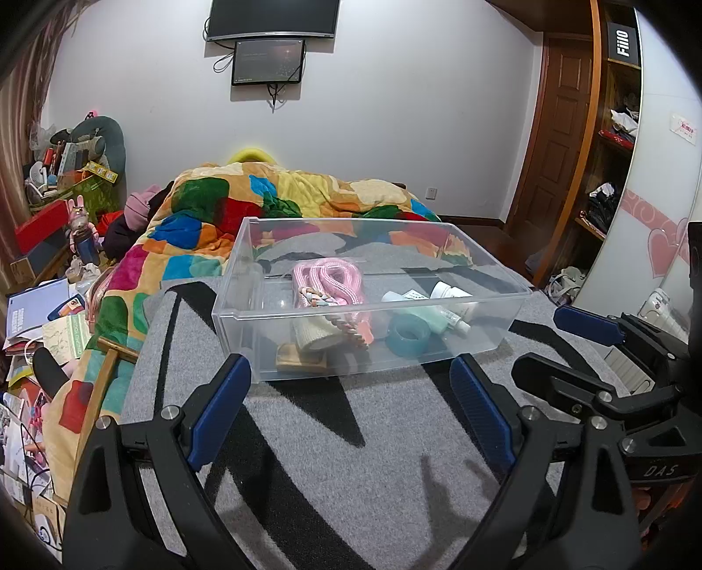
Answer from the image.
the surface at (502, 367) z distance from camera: 22.2 centimeters
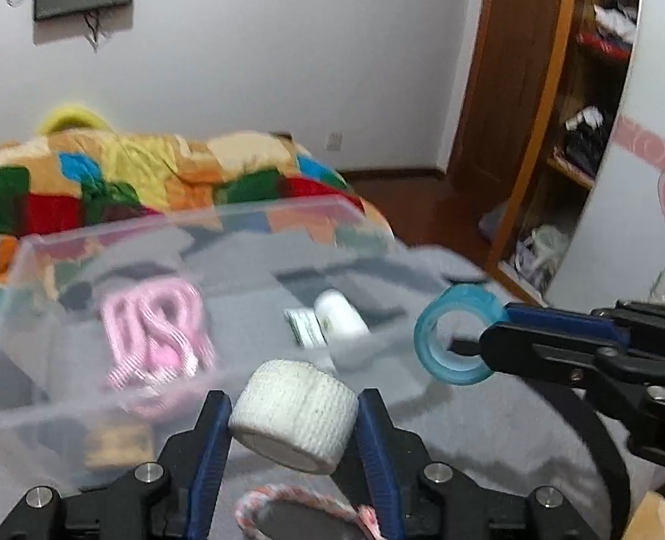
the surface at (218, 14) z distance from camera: 128.9 centimeters
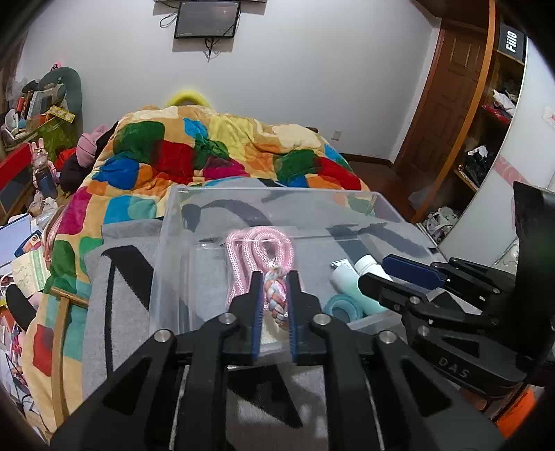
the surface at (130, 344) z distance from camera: 13.0 centimeters
